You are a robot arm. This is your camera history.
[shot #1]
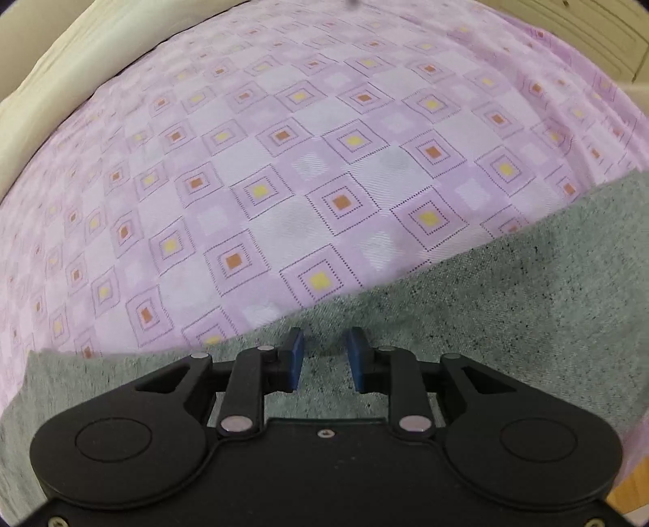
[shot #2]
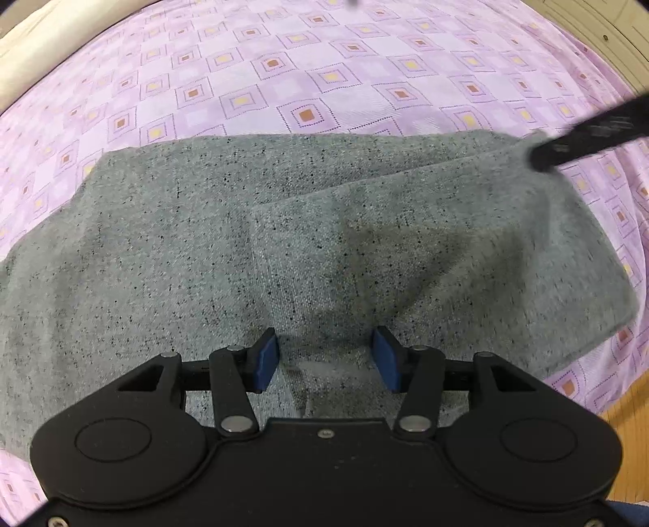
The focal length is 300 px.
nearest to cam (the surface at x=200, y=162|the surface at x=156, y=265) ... surface at x=156, y=265
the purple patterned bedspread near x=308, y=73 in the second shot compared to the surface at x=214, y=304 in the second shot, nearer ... surface at x=214, y=304 in the second shot
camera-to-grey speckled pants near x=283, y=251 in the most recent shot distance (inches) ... 5.7
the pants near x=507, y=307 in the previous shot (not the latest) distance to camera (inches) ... 5.5
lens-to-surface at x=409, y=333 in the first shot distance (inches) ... 5.6
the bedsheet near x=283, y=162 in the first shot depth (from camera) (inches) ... 8.1
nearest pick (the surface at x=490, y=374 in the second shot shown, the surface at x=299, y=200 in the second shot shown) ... surface at x=490, y=374 in the second shot shown
